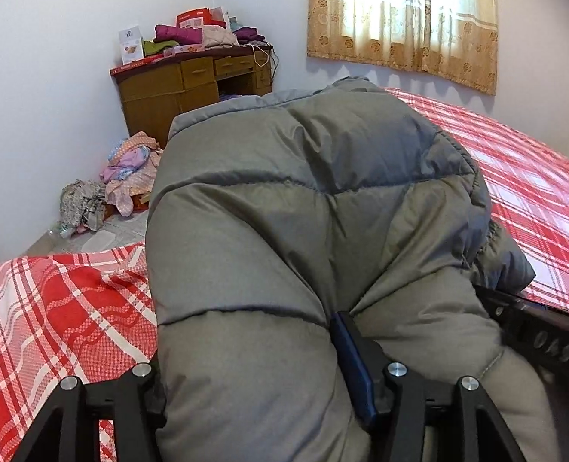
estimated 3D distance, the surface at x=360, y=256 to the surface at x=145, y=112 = 162.8cm
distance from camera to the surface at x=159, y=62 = 105.5cm
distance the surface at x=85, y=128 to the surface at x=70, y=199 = 44.4cm
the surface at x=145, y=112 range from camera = 129.7cm
